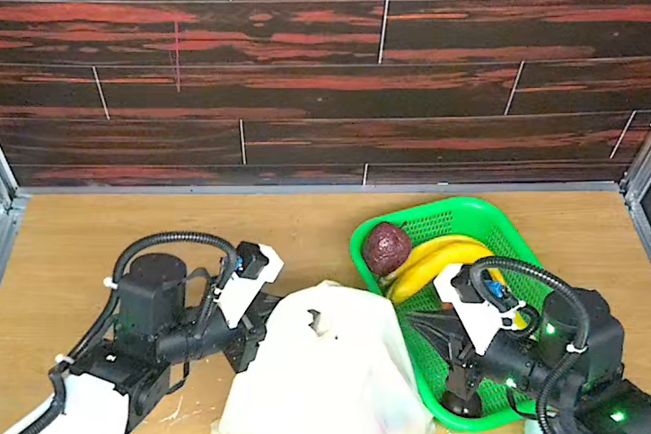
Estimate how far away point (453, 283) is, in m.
0.644
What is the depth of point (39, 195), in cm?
122.3
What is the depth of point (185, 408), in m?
0.958
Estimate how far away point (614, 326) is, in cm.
57.4
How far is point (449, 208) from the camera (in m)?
1.073
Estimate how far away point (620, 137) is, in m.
1.173
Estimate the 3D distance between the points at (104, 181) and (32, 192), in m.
0.132
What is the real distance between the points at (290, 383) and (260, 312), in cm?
8.8
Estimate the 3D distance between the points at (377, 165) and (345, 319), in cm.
50.0
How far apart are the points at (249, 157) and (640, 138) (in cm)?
70.1
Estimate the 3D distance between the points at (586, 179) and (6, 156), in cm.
108.3
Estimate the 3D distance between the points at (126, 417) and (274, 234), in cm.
61.2
